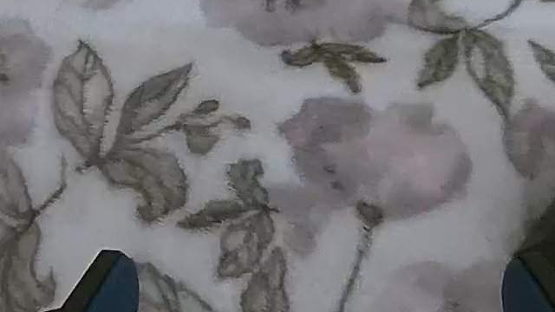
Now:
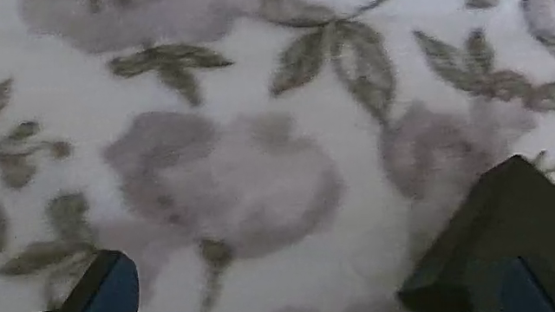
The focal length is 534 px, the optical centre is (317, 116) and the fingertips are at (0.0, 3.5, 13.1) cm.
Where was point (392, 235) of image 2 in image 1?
[511, 206]
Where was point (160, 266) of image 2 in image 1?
[324, 223]
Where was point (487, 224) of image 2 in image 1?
out of view
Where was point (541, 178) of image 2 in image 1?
out of view
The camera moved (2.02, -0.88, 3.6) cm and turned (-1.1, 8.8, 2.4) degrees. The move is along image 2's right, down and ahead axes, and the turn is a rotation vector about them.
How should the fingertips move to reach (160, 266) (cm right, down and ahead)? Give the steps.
In image 1: (324, 223)
Lens distortion: too large to triangulate
Depth ≈ 14.0 cm
Right of the camera ≈ -4.3 cm
Down from the camera ≈ 4.2 cm
From the fingertips = (right, down, depth) - fingertips = (-4.3, 4.2, 14.0) - (0.0, 3.5, 13.1) = (-4.3, 0.7, 0.9) cm
Between the fingers? maybe
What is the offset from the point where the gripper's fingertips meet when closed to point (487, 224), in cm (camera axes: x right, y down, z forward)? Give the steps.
In image 1: out of view, so can't triangulate
Depth ≈ 13.6 cm
Right of the camera ≈ 4.6 cm
Down from the camera ≈ 2.9 cm
From the fingertips = (right, down, depth) - fingertips = (4.6, 2.9, 13.6) - (0.0, 3.5, 13.1) = (4.6, -0.6, 0.5) cm
Between the fingers? maybe
